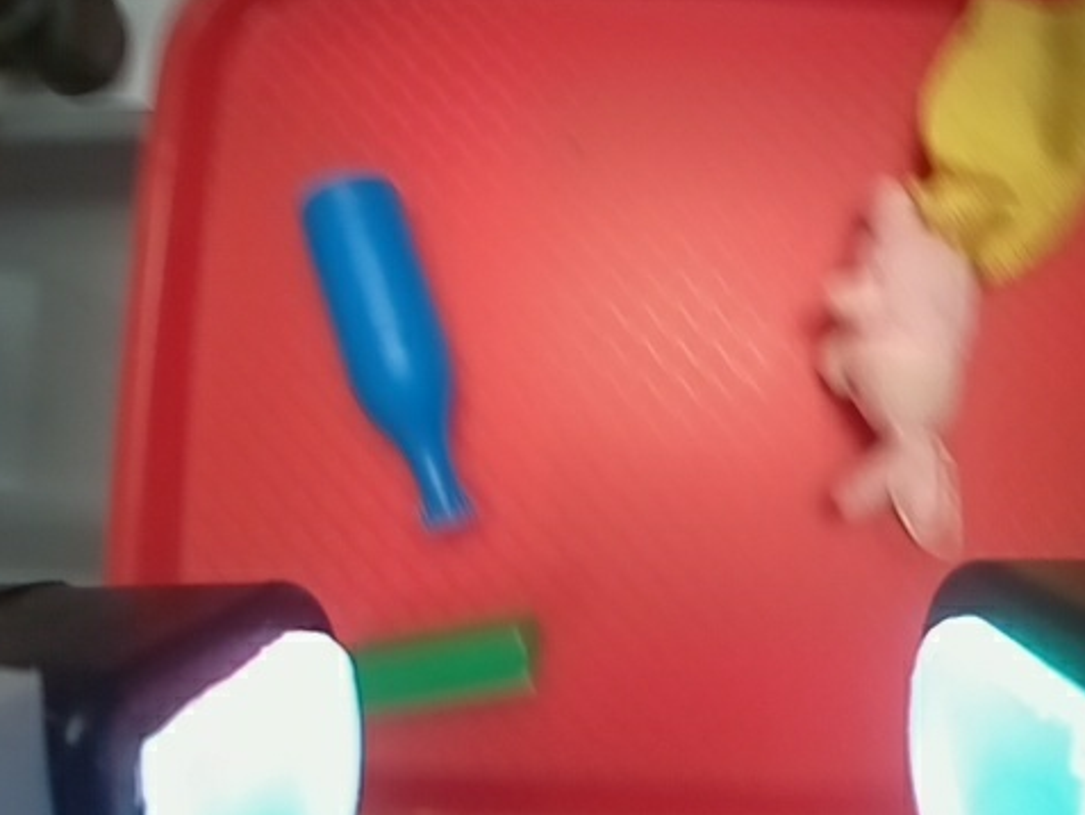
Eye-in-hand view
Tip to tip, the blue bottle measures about 121 mm.
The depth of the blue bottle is 243 mm.
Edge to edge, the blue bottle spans 32 mm.
